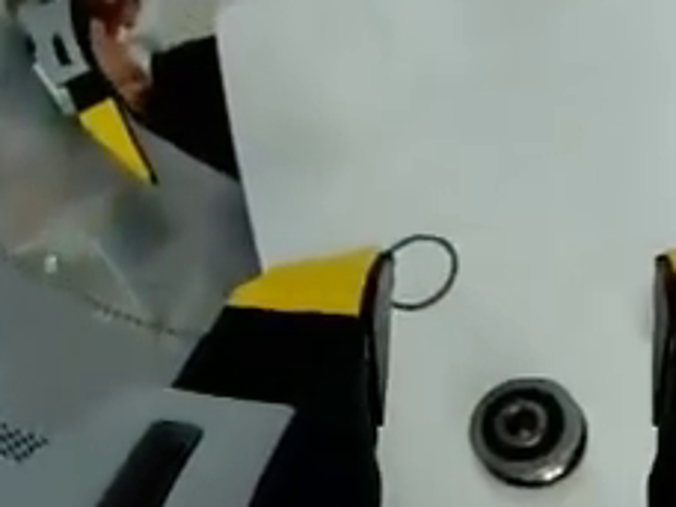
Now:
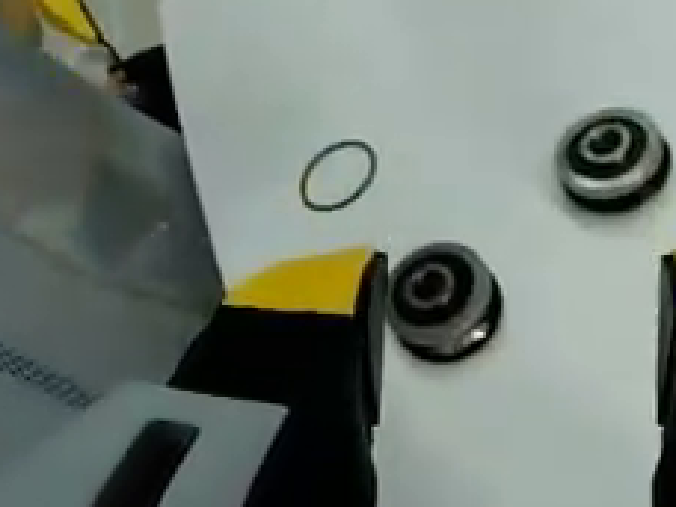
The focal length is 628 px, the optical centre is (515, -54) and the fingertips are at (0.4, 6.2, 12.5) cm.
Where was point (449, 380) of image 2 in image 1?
[529, 505]
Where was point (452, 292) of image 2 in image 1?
[543, 432]
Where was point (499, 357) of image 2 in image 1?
[581, 488]
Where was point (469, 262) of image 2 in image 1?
[558, 399]
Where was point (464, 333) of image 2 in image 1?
[550, 469]
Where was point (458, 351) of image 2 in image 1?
[540, 480]
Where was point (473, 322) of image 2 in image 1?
[561, 461]
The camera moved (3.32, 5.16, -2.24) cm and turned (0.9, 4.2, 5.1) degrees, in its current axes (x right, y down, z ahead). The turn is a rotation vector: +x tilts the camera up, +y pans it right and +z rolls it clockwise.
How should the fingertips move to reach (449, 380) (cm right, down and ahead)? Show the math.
Same point in image 1: (529, 505)
Lens distortion: too large to triangulate
Depth ≈ 17.7 cm
Right of the camera ≈ -2.3 cm
Down from the camera ≈ 14.9 cm
From the fingertips = (right, down, depth) - fingertips = (-2.3, 14.9, 17.7) - (0.4, 6.2, 12.5) = (-2.7, 8.7, 5.2) cm
Would the fingertips close on that exact spot? no
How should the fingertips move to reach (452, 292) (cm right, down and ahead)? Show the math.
Same point in image 1: (543, 432)
Lens distortion: too large to triangulate
Depth ≈ 19.0 cm
Right of the camera ≈ -2.1 cm
Down from the camera ≈ 11.7 cm
From the fingertips = (right, down, depth) - fingertips = (-2.1, 11.7, 19.0) - (0.4, 6.2, 12.5) = (-2.5, 5.5, 6.5) cm
Would the fingertips close on that exact spot? no
